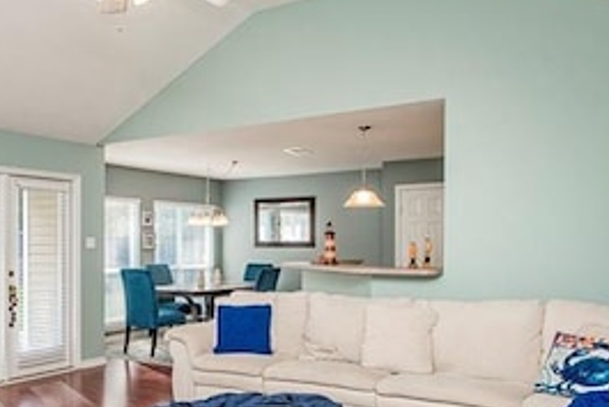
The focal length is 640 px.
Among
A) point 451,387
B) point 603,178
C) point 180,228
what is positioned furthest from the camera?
point 180,228

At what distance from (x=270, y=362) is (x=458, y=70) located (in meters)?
2.48

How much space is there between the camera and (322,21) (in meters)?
5.33

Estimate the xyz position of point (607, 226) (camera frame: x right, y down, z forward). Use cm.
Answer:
(189, 17, 443)

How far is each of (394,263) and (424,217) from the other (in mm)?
786

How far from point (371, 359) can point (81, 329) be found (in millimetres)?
3481

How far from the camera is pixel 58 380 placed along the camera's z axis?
18.8ft

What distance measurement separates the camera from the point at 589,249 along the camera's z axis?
4470 mm

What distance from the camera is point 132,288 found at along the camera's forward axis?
734 centimetres

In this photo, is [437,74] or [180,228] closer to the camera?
[437,74]

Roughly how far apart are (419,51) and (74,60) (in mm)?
2721

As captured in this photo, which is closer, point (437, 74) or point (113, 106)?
point (437, 74)

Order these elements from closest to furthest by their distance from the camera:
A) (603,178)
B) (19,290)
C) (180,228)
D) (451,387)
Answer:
(451,387), (603,178), (19,290), (180,228)

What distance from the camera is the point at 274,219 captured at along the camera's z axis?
10456 mm

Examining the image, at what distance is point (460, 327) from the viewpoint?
4258mm

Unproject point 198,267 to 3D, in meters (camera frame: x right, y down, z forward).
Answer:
(-1.82, 1.09, 10.47)

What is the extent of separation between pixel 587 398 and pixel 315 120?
3.40 meters

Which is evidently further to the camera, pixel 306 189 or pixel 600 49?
pixel 306 189

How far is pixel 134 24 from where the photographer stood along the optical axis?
498 cm

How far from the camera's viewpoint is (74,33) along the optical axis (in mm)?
4783

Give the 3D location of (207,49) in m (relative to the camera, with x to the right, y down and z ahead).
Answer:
(-0.92, -1.39, 5.84)

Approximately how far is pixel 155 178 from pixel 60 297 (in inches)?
142

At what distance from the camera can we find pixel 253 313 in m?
4.75
